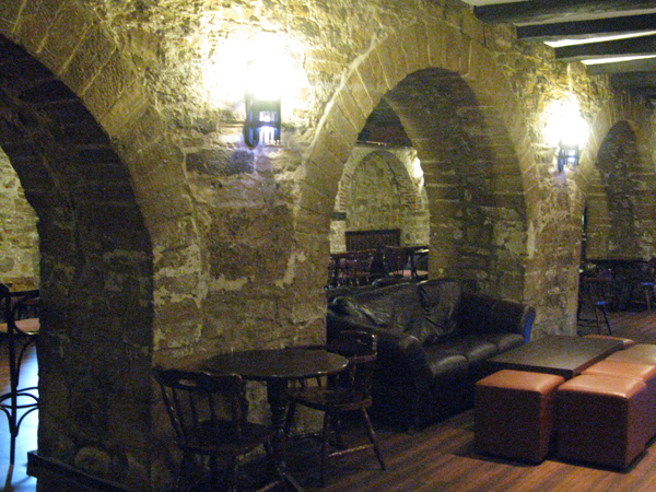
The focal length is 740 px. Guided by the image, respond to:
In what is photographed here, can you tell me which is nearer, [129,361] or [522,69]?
[129,361]

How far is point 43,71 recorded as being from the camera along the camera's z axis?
9.66 feet

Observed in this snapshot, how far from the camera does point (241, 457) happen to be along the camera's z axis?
3898mm

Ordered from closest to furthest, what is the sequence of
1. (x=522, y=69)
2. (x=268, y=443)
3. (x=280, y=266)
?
(x=268, y=443) < (x=280, y=266) < (x=522, y=69)

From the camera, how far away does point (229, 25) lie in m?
3.69

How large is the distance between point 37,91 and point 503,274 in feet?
15.0

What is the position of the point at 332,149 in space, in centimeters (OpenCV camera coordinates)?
(3, -56, 428)

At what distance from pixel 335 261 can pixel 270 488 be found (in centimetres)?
617

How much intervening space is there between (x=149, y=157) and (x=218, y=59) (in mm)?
648

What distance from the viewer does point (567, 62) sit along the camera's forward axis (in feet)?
23.7

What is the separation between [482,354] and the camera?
5242 mm

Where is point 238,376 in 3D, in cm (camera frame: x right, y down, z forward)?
(-37, 54, 305)

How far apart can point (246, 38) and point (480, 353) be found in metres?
2.76

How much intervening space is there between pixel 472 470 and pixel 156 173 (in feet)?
7.47

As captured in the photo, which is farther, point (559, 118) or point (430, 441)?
point (559, 118)

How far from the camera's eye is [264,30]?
385 cm

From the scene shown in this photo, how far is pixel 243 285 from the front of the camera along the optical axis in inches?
153

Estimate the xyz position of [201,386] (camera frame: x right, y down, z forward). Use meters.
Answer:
(-0.53, 0.59, 3.09)

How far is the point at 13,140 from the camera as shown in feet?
11.7

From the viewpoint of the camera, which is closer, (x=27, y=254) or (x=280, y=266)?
(x=280, y=266)

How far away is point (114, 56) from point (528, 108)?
424cm

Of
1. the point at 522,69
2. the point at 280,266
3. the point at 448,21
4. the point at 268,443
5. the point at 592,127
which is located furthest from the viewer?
the point at 592,127

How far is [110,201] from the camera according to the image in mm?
3453
